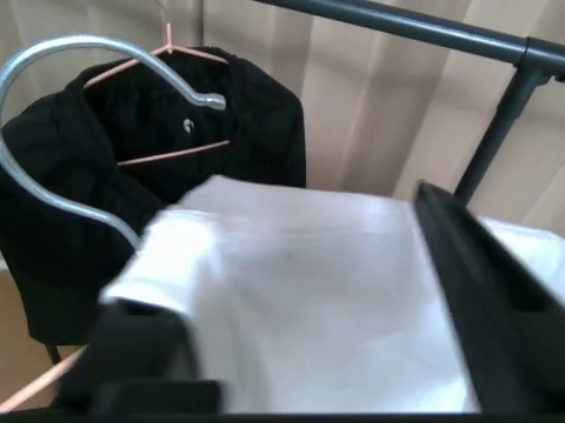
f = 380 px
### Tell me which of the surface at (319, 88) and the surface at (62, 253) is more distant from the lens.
The more distant is the surface at (319, 88).

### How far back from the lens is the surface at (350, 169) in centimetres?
About 69.9 cm.

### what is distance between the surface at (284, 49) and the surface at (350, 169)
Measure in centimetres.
I get 24.4 cm.

